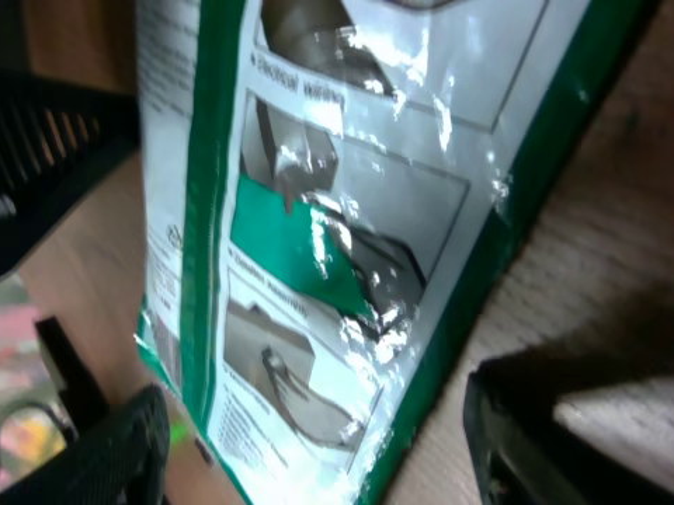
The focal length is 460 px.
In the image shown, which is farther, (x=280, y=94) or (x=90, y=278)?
(x=90, y=278)

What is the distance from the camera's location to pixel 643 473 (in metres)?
0.078

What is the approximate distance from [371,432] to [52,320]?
480mm

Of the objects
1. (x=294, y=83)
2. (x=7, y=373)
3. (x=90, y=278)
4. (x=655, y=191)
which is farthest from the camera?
(x=7, y=373)

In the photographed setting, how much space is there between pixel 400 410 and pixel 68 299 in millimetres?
380

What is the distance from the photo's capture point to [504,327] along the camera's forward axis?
0.089 meters

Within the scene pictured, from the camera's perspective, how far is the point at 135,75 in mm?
170

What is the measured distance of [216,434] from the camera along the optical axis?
0.166m

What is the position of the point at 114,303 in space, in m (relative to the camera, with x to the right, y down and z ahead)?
(-0.141, 0.033, 0.280)

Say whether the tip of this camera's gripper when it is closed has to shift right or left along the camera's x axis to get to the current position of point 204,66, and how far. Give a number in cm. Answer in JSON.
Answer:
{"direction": "left", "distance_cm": 2.6}

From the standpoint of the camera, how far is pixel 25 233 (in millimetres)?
135

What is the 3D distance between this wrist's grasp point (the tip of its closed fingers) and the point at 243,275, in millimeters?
42

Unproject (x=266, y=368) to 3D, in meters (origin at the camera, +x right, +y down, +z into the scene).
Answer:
(-0.020, 0.033, 0.128)

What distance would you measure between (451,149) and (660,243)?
0.032 meters

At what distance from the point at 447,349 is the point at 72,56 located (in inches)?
8.97

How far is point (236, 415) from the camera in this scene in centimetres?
15.2

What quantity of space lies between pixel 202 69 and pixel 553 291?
91mm

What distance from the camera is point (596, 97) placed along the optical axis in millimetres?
66

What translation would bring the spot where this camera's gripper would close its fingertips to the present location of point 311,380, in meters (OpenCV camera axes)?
(0.000, -0.002, 0.020)

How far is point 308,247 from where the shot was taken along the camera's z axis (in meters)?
0.099

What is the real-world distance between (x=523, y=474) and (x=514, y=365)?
2.1cm

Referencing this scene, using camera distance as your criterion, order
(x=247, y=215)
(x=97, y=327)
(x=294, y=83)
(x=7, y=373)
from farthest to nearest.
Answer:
1. (x=7, y=373)
2. (x=97, y=327)
3. (x=247, y=215)
4. (x=294, y=83)

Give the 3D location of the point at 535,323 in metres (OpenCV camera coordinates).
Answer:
(0.036, 0.013, 0.084)

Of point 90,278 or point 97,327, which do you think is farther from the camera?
point 97,327

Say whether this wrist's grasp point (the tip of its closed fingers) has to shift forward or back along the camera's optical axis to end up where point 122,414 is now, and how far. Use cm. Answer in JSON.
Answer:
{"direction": "back", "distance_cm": 1.9}

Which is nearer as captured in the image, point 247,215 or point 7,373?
point 247,215

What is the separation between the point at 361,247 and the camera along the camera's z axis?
0.090m
